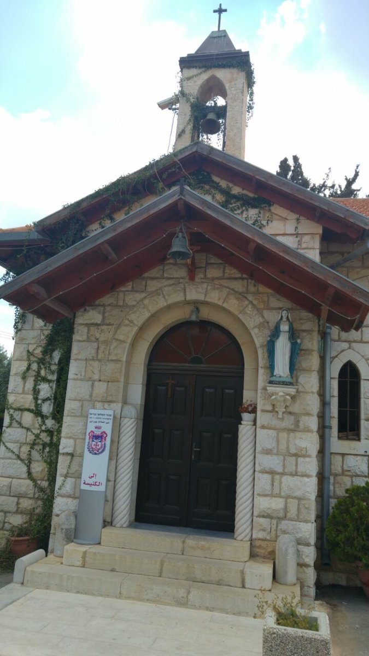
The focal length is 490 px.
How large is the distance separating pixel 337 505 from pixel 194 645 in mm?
3060

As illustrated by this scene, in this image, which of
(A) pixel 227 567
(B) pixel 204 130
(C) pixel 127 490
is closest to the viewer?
(A) pixel 227 567

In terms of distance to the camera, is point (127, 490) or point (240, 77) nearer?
point (127, 490)

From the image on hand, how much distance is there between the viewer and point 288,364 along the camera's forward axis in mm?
6469

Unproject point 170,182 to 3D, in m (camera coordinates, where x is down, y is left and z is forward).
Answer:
(-2.33, 0.22, 7.91)

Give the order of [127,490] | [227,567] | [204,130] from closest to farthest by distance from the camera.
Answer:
[227,567] → [127,490] → [204,130]

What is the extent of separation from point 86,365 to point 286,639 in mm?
4547

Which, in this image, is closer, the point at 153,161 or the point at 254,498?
the point at 254,498

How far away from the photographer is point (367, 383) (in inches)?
307

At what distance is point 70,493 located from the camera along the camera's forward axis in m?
6.96

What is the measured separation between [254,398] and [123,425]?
190 cm

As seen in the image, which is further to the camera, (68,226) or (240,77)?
(240,77)

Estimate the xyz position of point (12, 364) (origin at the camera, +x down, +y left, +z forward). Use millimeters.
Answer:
(620, 2884, 8281)

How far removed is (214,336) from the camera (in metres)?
7.58

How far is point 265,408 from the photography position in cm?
660

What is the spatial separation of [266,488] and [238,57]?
7969 millimetres

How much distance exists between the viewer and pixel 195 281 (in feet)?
24.1

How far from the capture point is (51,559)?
6.41 m

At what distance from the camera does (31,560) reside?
20.6 ft

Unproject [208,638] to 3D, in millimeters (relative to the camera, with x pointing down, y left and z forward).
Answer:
(3071, -238, 4871)

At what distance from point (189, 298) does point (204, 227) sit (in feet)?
3.76

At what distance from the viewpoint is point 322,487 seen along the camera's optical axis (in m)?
7.45

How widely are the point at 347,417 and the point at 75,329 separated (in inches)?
177
